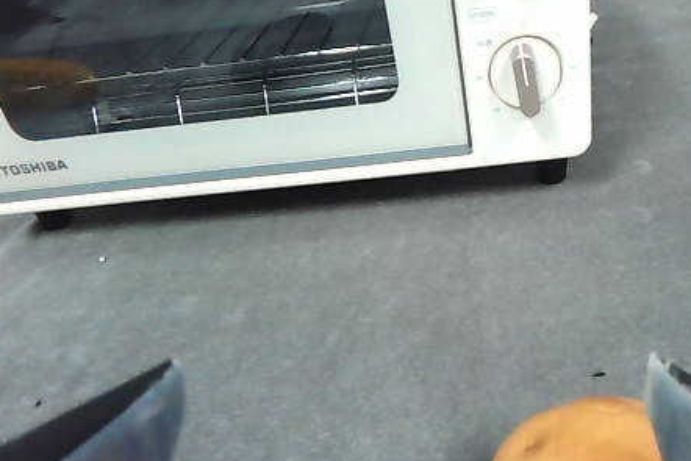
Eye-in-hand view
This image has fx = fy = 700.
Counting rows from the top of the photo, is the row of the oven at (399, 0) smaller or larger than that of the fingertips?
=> Smaller.
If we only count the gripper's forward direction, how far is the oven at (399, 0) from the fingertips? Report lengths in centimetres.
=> 24.7 centimetres.
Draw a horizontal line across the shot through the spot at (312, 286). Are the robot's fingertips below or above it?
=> Below.
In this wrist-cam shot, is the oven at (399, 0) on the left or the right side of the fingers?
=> Left.
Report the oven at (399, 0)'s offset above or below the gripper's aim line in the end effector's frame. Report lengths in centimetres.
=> 5.8 centimetres up.
